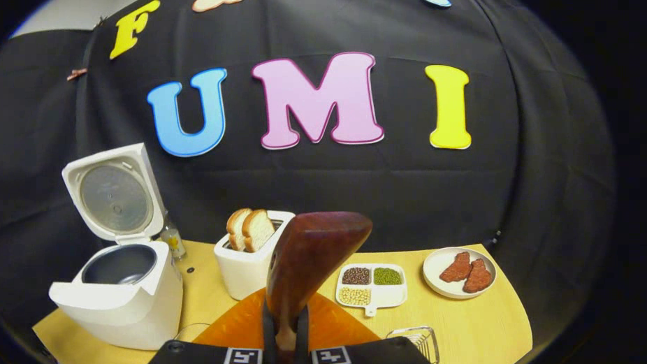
If I'm looking through this camera, how far away is the point at (x=374, y=49)? Give it in mm.
563 mm.

How far does the small bottle at (x=174, y=239) lie from the point of view of this shot? Give it in mm.
538 mm.

How much distance separates the camera from the wooden spoon at (x=310, y=253)? Give it in mm.
76 mm.

depth of the point at (x=328, y=129)
Give it in mm.
634 mm.

Where along the depth axis is the point at (x=128, y=246), counting from the camera? Give it in mm.
353 mm.

does the camera sit more than 910 mm from the white toaster at (x=248, y=267)
No.

